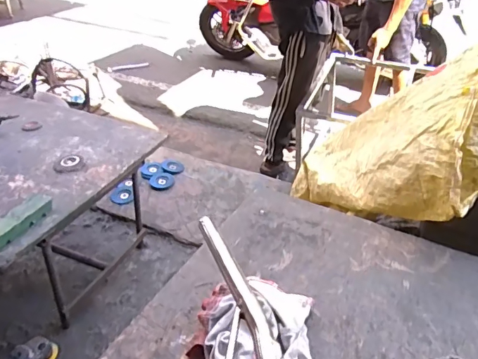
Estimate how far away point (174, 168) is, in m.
1.902
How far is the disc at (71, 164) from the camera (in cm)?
128.3
